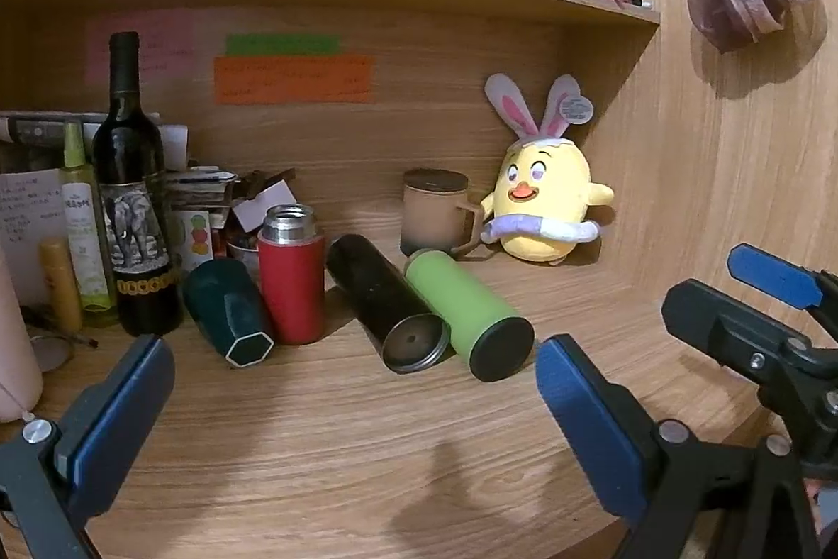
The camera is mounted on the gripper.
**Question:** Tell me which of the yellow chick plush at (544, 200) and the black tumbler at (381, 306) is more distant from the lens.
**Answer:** yellow chick plush

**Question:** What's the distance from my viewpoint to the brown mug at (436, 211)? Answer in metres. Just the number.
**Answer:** 0.56

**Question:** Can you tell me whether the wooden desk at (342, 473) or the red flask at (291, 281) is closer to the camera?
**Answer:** wooden desk

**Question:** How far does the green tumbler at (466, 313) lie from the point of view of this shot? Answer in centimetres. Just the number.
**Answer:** 37

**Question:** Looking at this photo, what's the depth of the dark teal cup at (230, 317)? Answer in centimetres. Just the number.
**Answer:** 36

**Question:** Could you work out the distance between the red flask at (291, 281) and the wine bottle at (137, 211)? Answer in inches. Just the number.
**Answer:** 6

